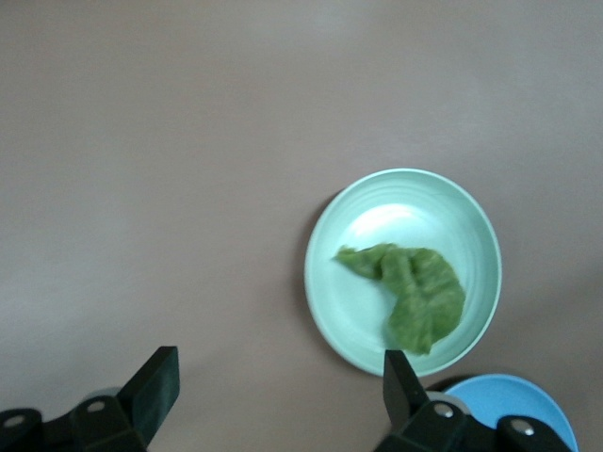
Please say if the plate at 493,395 is on the left or right of the tool. Use a full sentence.
Relative to the gripper, the plate at 493,395 is on the right.

Tool tip moves 10 centimeters along its heading. Still short of the plate at 493,395 afterwards?
Yes

Please tell me how far I should go up or down in the tool frame to center on the plate at 493,395. Use a full sentence.
For the arm to point straight at the plate at 493,395, its up/down shift in the gripper's own frame is 12.4 centimeters down.

